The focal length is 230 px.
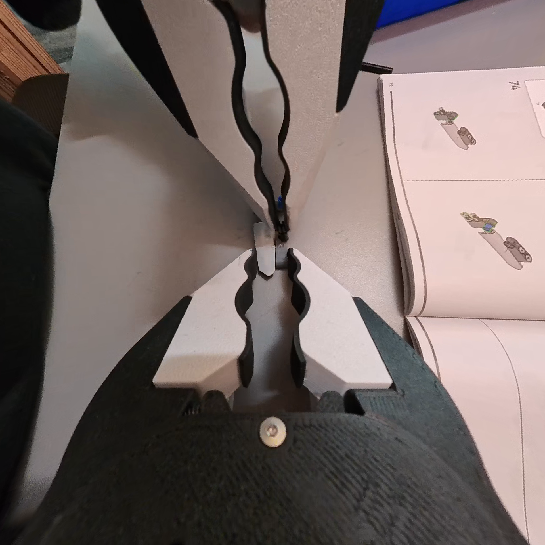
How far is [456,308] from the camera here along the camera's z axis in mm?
128

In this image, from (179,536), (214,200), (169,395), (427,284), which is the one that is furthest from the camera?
(214,200)

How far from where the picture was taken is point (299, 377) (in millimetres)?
76

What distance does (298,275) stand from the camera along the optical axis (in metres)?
0.107

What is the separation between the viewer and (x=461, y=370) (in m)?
0.116

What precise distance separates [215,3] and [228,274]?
9.3 centimetres

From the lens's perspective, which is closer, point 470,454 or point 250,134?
point 470,454

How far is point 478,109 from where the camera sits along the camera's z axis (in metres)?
0.171

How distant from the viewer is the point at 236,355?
7.0 centimetres

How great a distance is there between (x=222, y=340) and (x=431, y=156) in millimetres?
189

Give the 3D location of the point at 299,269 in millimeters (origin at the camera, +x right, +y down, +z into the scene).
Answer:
(13, -1, 111)

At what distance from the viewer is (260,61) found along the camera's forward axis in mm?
210

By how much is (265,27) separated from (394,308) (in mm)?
144

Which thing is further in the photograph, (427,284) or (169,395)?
(427,284)

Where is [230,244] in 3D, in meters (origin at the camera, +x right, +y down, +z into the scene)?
(-0.030, -0.020, 0.163)

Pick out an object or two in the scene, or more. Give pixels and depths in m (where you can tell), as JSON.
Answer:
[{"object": "grey table", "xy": [124, 224], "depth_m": 0.175}, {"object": "pin", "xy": [280, 211]}, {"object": "open instruction booklet", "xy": [471, 236], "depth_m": 0.136}, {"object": "blue bin", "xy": [413, 12], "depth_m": 0.200}]

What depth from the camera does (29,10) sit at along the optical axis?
152 millimetres

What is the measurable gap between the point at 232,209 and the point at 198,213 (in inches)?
1.02
